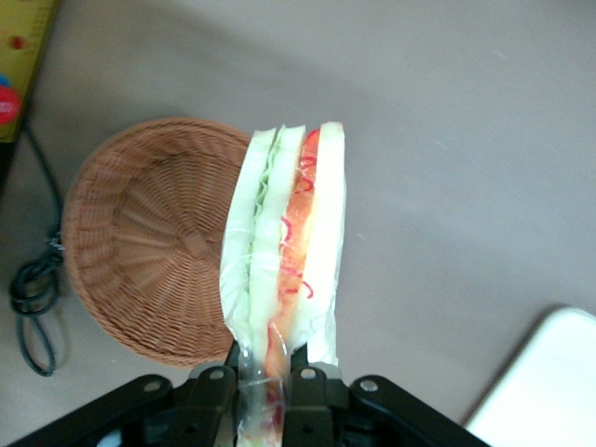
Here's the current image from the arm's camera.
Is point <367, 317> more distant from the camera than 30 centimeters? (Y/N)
Y

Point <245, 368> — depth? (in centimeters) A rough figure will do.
Depth: 13 centimeters.

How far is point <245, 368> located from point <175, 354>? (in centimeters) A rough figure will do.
That's roughly 35 centimeters.

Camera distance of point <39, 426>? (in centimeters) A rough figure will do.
It's roughly 54 centimeters from the lens.

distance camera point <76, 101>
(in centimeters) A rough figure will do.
44 centimeters.

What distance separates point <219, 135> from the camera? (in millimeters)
I'd estimate 381 millimeters.

